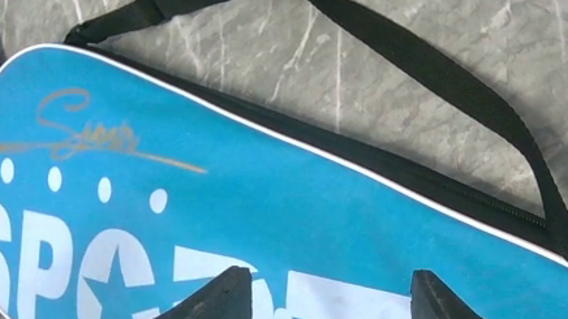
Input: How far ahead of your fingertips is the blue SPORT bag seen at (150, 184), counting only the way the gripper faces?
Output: 16.7 cm
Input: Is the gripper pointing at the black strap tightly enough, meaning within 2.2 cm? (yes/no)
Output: no
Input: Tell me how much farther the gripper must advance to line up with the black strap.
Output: 17.6 cm
